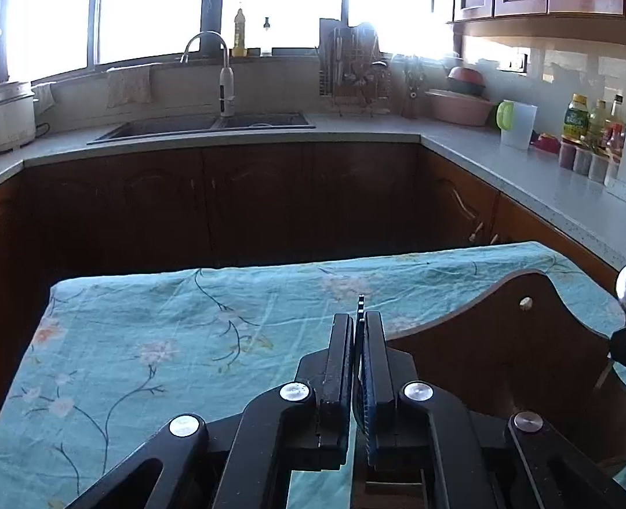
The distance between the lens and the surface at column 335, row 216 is 121 centimetres.
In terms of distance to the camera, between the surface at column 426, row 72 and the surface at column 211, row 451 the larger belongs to the surface at column 426, row 72.
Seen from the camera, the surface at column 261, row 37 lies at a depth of 141 centimetres.
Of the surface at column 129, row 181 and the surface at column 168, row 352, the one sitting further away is the surface at column 129, row 181.
